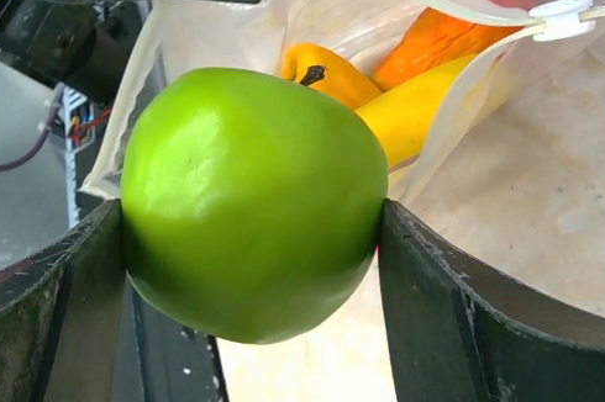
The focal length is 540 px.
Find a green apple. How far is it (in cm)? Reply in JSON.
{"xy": [254, 165], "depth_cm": 11.9}
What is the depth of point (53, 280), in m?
0.089
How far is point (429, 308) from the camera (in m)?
0.098
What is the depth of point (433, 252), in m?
0.105
